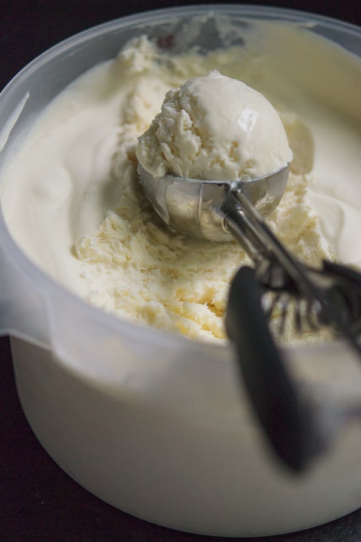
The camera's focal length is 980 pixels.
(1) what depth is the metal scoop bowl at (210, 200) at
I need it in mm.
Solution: Approximately 355 millimetres.
